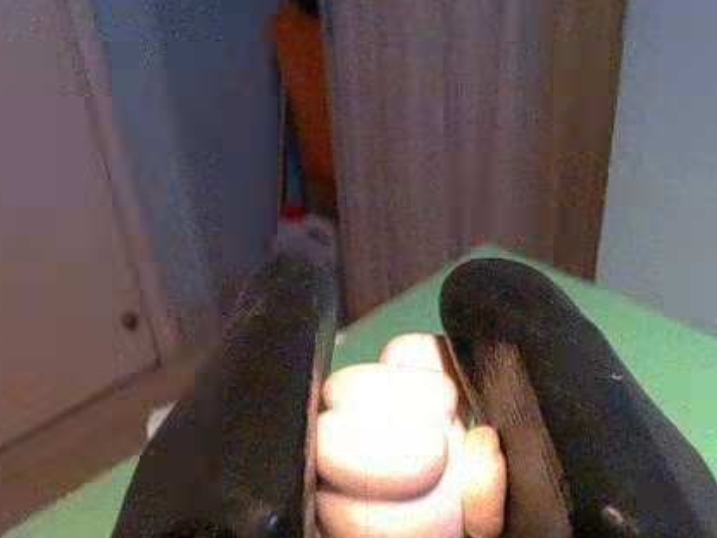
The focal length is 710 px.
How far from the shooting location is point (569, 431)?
0.06m

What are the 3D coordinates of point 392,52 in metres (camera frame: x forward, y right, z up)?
(0.897, 0.043, 0.280)

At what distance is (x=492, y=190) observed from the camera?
87.5cm

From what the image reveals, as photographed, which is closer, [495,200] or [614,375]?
[614,375]

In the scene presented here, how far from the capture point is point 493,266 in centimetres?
9.4

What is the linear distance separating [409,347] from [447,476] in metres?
0.03

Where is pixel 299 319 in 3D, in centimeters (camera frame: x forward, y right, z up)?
(7.6, -0.6, -0.5)

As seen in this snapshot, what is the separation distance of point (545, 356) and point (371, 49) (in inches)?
35.37

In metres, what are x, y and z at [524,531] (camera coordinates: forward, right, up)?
(0.069, 0.016, -0.025)

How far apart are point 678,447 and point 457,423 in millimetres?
24

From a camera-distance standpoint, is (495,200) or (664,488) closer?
(664,488)

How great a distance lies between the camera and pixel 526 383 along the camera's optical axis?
2.75 inches

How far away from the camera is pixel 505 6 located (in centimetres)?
75.6

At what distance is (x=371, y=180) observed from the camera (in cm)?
103.4

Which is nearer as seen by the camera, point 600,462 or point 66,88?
point 600,462

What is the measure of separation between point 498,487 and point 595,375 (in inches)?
0.59

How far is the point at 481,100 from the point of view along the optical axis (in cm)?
83.0

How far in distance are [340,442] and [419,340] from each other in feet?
0.10

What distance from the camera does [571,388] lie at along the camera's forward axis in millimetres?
67

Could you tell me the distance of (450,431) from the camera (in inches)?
3.07

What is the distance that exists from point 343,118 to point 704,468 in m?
0.99
